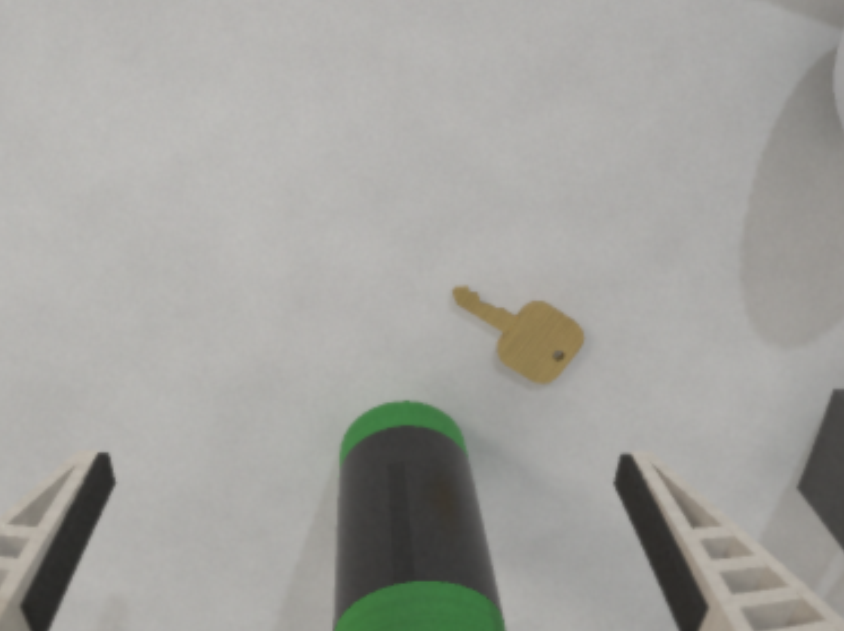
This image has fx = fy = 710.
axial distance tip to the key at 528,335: 4in
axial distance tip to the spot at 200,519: 4in
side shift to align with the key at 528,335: Right: 2in
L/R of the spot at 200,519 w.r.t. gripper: Left
